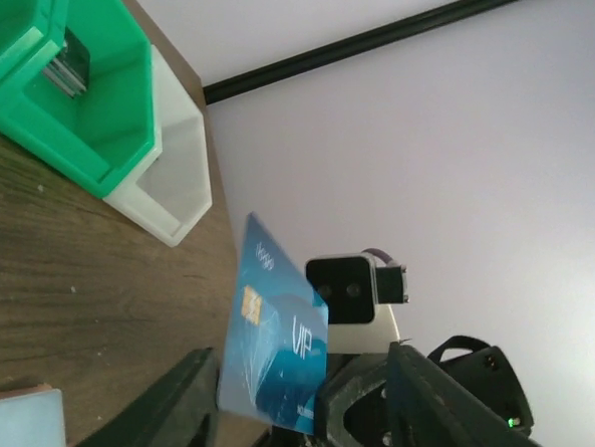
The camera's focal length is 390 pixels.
The depth of pixel [590, 89] is seventy-five centimetres.
The distance from the camera to pixel [331, 96] is eighty-five centimetres.
From the lens, pixel [526, 254] is about seventy-one centimetres away.
